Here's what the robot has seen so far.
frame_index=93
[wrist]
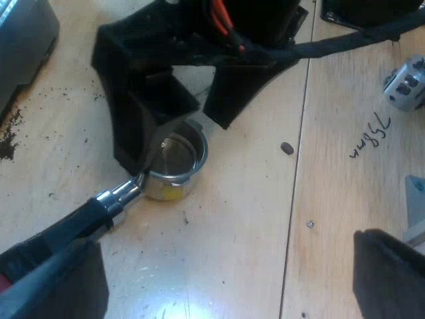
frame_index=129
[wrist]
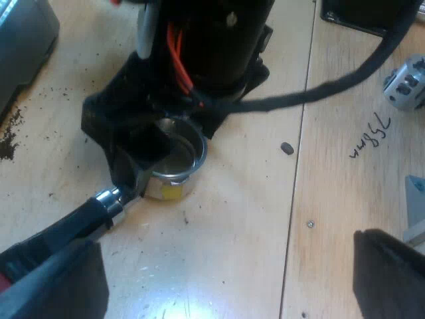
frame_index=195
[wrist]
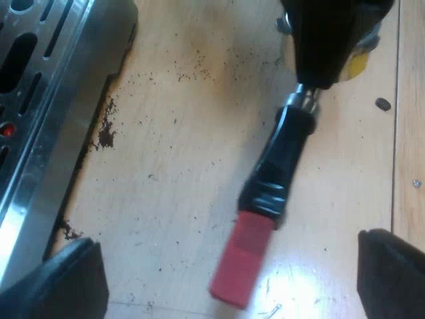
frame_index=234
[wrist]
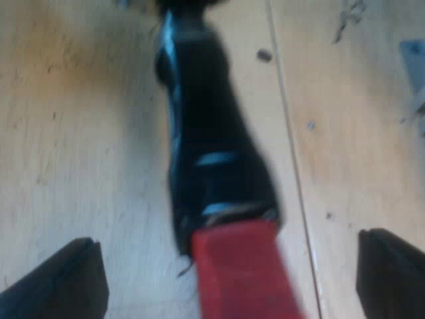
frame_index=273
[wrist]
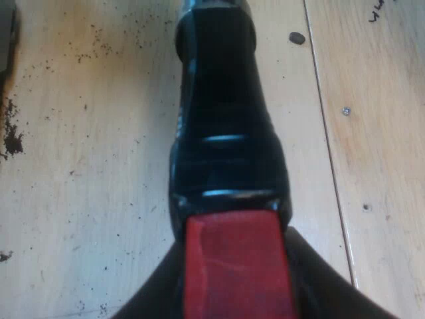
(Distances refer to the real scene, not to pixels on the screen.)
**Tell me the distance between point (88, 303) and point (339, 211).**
174 millimeters

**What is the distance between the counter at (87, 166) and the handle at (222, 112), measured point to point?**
204 millimeters

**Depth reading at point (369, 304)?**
76 millimeters

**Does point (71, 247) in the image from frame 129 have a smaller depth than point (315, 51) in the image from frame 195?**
Yep

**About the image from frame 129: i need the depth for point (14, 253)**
251 millimeters

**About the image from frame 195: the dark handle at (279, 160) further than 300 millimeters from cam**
Nope

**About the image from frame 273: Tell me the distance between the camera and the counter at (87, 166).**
292 millimeters

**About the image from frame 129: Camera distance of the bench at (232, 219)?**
318 millimeters

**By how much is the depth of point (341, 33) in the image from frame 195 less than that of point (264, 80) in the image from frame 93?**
49 millimeters

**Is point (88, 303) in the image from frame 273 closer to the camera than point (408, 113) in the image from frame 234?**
Yep

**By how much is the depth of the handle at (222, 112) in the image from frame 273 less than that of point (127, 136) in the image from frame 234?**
190 millimeters

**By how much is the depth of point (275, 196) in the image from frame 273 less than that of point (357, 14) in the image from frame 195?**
80 millimeters

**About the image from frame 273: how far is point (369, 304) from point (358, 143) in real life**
224 millimeters

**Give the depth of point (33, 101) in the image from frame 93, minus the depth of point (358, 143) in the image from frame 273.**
56 millimeters

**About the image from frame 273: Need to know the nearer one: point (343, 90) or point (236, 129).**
Point (236, 129)

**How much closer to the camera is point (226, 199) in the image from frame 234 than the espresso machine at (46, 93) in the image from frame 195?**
127 millimeters

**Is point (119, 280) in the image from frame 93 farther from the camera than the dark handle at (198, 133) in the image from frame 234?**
Yep

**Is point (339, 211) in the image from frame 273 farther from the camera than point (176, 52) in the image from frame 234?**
Yep

